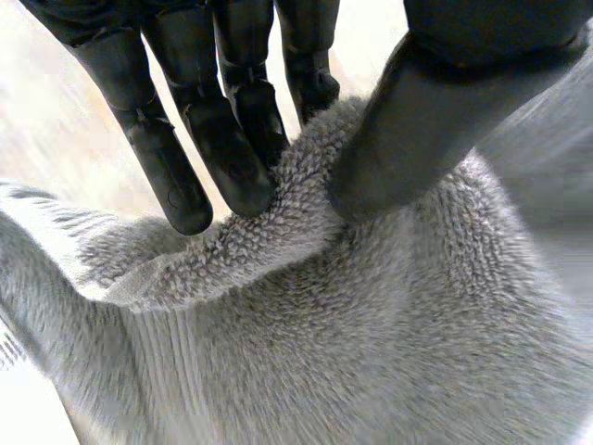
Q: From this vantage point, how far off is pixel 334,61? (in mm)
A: 617
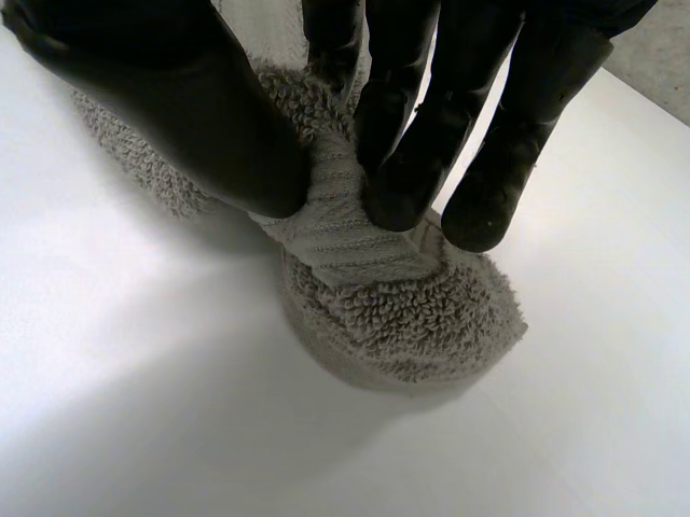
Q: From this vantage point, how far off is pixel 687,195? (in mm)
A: 399
